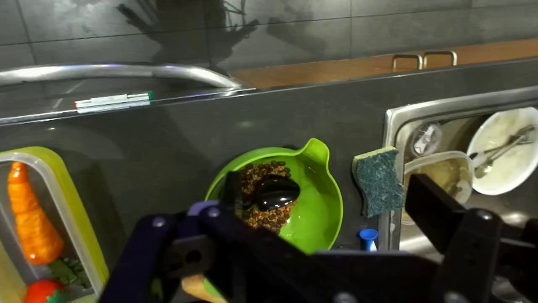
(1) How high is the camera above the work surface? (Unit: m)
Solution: 0.419 metres
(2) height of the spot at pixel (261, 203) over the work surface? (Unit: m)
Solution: 0.044 metres
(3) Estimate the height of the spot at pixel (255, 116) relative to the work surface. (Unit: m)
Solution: 0.000 metres
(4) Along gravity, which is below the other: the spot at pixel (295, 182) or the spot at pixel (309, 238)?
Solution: the spot at pixel (295, 182)
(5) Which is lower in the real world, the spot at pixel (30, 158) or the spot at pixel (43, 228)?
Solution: the spot at pixel (43, 228)
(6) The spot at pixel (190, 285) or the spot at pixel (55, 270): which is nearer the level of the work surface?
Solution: the spot at pixel (55, 270)
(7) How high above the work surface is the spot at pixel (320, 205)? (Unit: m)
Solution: 0.044 metres
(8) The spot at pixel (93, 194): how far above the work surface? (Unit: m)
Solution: 0.000 metres
